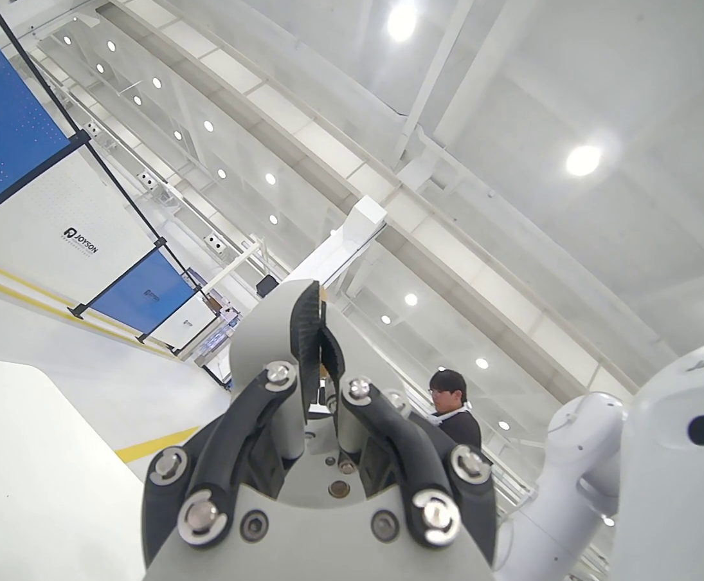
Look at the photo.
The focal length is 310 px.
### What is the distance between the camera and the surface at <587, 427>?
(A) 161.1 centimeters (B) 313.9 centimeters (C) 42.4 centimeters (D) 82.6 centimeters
C

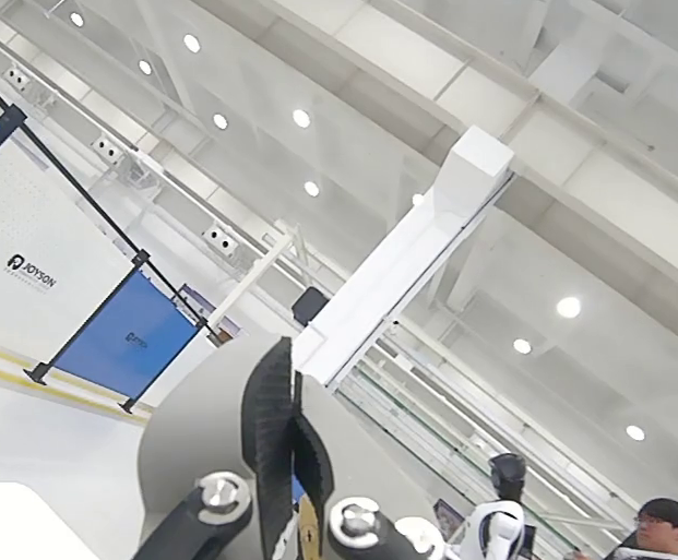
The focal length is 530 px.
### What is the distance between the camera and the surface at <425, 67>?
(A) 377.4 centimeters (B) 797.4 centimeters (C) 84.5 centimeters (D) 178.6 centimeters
B

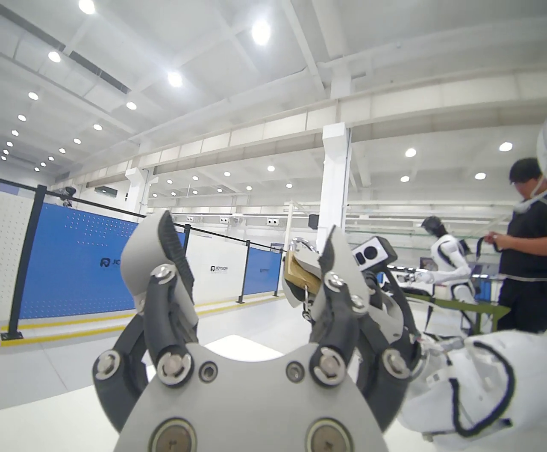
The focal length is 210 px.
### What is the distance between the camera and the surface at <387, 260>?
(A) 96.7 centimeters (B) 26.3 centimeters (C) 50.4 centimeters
B

